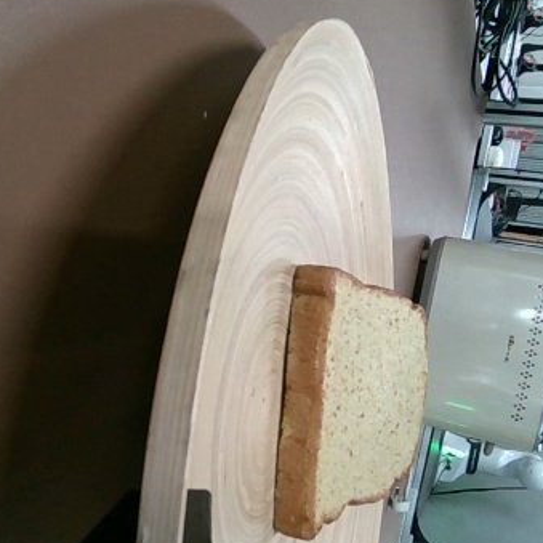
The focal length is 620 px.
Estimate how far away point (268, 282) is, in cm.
22.7
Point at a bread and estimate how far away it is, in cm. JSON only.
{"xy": [356, 380], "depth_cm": 26.4}
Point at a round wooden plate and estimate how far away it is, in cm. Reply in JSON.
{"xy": [295, 194], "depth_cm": 23.7}
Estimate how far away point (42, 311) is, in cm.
15.5
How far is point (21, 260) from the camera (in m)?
0.146
